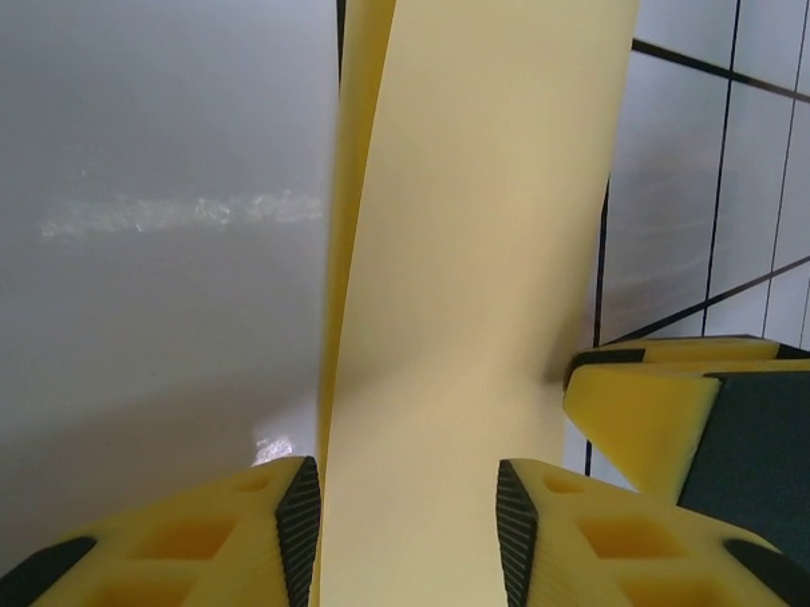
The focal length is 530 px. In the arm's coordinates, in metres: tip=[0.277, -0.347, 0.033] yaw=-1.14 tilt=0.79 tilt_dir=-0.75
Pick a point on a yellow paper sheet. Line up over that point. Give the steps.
Yellow paper sheet: at (505, 71)
Spot straight below the gripper: (332, 438)
Gap right in the picture ~ 0.052 m
Gap up in the picture ~ 0.080 m
Picture right, in the arm's axes = (cos(yaw), sin(yaw)) = (cos(-1.14), sin(-1.14)) = (0.418, -0.909)
Picture up, in the arm's axes = (-sin(yaw), cos(yaw)) = (0.909, 0.418)
Move = gap right * picture right + gap up * picture up = 0.052 * (0.418, -0.909) + 0.080 * (0.909, 0.418) = (0.094, -0.014) m
Target = tip + move = (0.277, -0.347) + (0.094, -0.014) = (0.371, -0.361) m
Distance to move = sqrt(0.094**2 + (-0.014)**2) = 0.095 m
Lined up before moving (within 0.02 m)? 0.095 >= 0.02, so no
